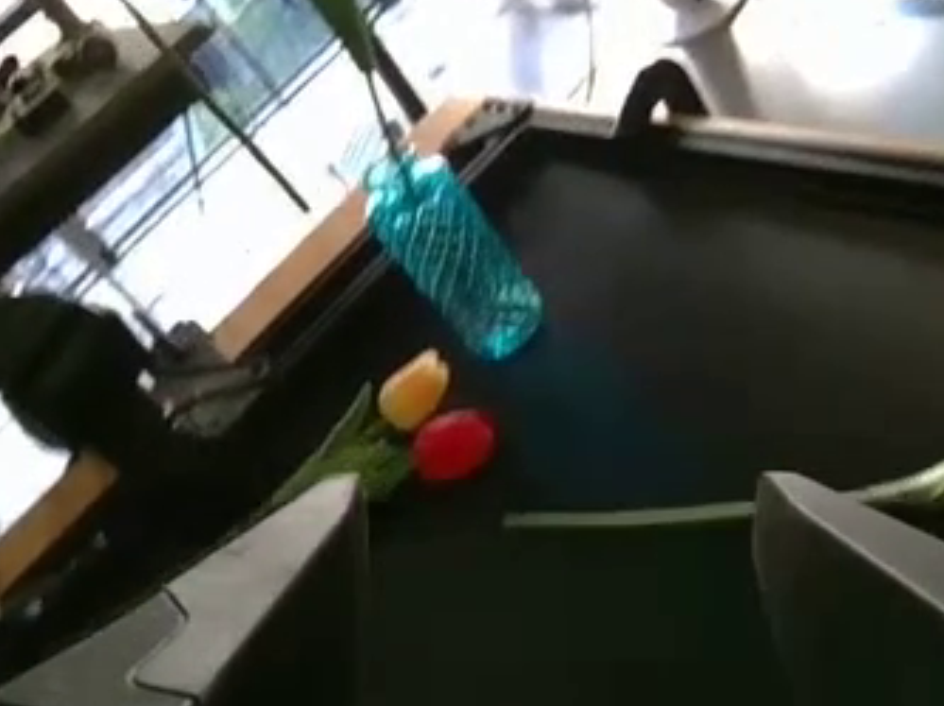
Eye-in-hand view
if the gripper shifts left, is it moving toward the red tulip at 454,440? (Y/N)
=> Y
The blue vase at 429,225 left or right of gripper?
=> left
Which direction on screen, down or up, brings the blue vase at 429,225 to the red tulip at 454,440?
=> down
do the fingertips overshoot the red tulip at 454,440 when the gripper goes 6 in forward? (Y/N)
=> N
